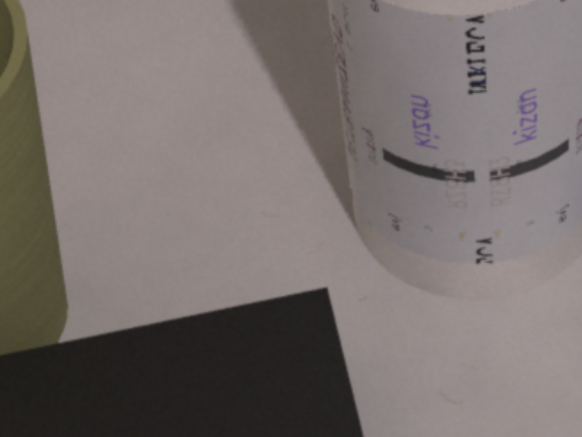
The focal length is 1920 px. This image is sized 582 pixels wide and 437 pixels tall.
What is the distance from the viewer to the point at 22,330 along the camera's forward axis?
0.481 m

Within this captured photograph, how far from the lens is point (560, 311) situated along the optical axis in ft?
1.610

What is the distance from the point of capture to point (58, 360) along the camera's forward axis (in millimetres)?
460

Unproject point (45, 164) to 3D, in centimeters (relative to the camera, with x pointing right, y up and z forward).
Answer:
(-5.8, 1.3, 46.3)

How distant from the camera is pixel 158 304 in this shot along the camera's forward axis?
19.91 inches

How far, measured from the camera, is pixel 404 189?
470mm

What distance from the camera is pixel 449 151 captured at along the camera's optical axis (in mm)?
452

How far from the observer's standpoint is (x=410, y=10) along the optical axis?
420 millimetres

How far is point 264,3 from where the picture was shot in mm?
573

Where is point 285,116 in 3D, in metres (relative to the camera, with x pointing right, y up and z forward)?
(-0.002, 0.029, 0.543)

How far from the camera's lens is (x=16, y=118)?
430mm
